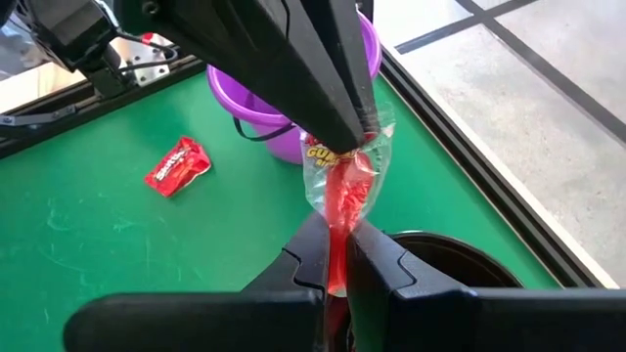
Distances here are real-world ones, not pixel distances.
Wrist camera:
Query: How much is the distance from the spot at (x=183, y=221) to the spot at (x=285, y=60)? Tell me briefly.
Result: Looks like 13.5 inches.
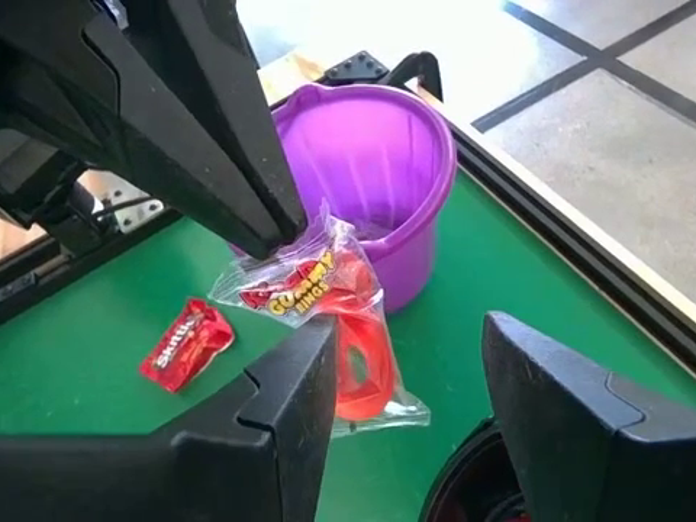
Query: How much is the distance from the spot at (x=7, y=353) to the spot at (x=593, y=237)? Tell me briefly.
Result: Looks like 22.1 inches.
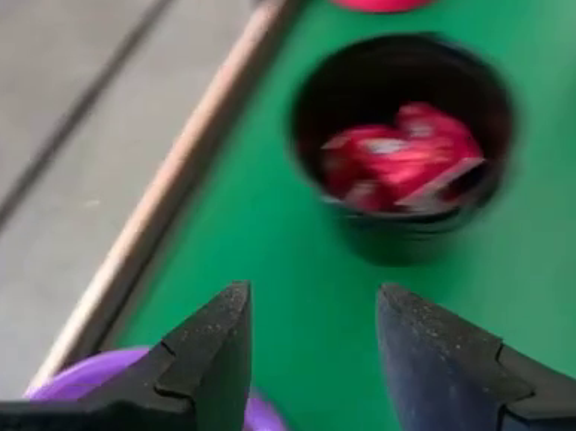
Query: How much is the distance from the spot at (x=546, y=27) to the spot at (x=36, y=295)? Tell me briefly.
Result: Looks like 56.1 inches.
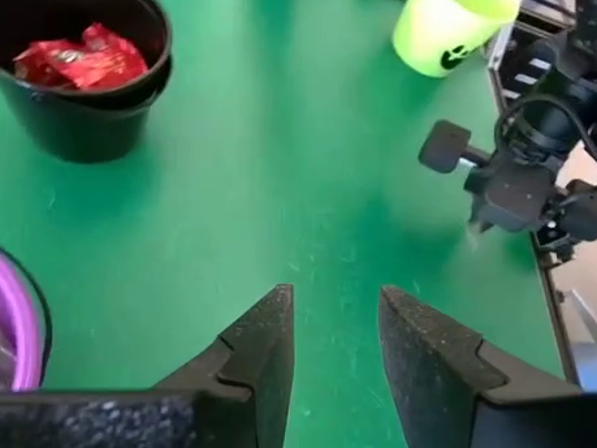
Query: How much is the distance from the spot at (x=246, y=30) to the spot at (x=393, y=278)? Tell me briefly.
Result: Looks like 14.2 inches.
